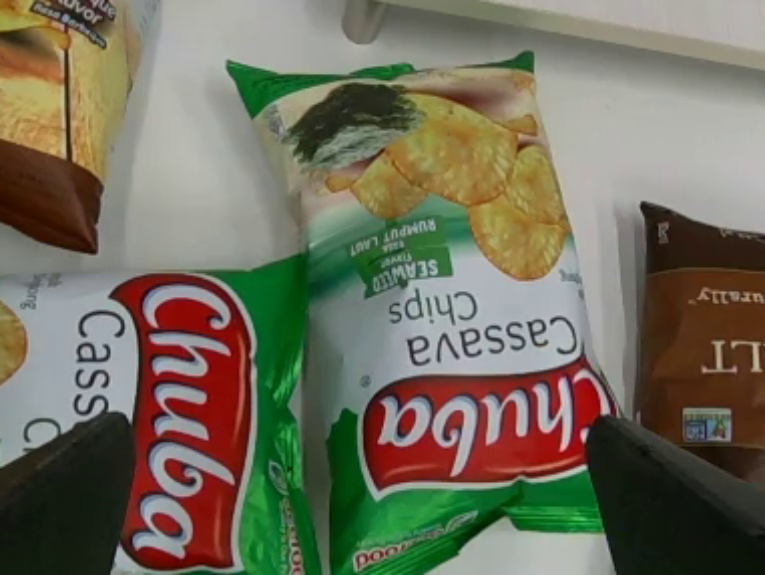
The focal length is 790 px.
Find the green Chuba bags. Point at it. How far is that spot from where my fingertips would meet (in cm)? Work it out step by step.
Where the fingertips would meet: at (366, 431), depth ≈ 14.9 cm
Green Chuba bags: at (444, 322), depth ≈ 35.3 cm
Forward = object depth - fingertip depth = 35.3 - 14.9 = 20.4 cm
Right of the fingertips ≈ 3.3 cm
Down from the fingertips ≈ -2.2 cm
Total distance = sqrt(forward^2 + right^2 + down^2) = sqrt(20.4^2 + 3.3^2 + (-2.2)^2) = 20.8 cm
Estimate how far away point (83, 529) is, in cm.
12.1
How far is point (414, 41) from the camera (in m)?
0.490
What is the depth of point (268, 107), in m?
0.394
